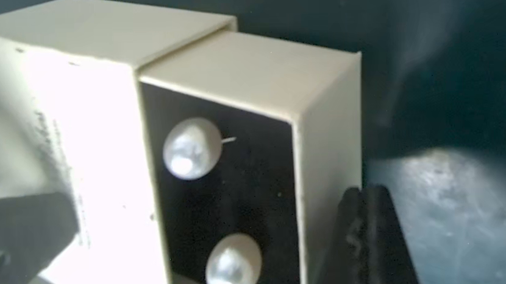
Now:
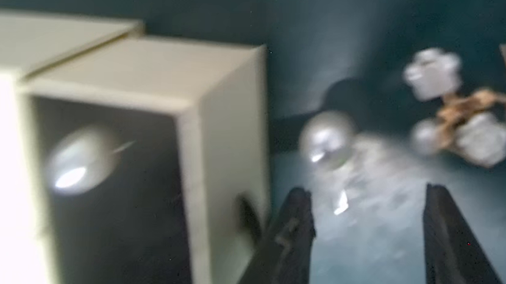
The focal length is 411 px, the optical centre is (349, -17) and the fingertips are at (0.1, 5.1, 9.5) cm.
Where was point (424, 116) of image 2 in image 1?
out of view
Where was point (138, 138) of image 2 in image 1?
[241, 134]
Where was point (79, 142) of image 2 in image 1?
[190, 131]
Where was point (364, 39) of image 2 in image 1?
[471, 43]
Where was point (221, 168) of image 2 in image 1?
[322, 178]
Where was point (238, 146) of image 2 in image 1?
[336, 148]
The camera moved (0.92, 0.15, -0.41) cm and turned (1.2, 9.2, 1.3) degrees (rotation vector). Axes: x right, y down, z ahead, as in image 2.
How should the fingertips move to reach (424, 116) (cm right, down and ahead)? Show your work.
Match in image 1: out of view, so can't triangulate
Depth ≈ 10.8 cm
Right of the camera ≈ 2.0 cm
Down from the camera ≈ 3.3 cm
From the fingertips = (right, down, depth) - fingertips = (2.0, 3.3, 10.8) - (0.1, 5.1, 9.5) = (1.9, -1.8, 1.3) cm
Between the fingers? no
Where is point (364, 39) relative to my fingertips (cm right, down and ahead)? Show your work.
Match in image 1: (471, 43)
Lens distortion: small
With the camera's turn undone = (471, 43) rotated by (-1.2, -9.2, -1.3) degrees = (404, 48)
Parallax in x = 404 - 364 = 40 px
Pixels from centre = 404 - 349 = 55 px
Depth = (focal length · move right - pixels from centre · move ahead) / parallax = (411 · 0.92 - 55 · (-0.41)) / 40 = (378.12 - (-22.55)) / 40 = 400.67 / 40 = 10.0 cm
Right of the camera = (x - centre x) · depth / focal length = (364 - 349) · 10.0 / 411 = 0.4 cm
Down from the camera = (y - centre y) · depth / focal length = (39 - (-17)) · 10.0 / 411 = 1.4 cm
From the fingertips = (right, down, depth) - fingertips = (0.4, 1.4, 10.0) - (0.1, 5.1, 9.5) = (0.3, -3.7, 0.5) cm
Between the fingers? no
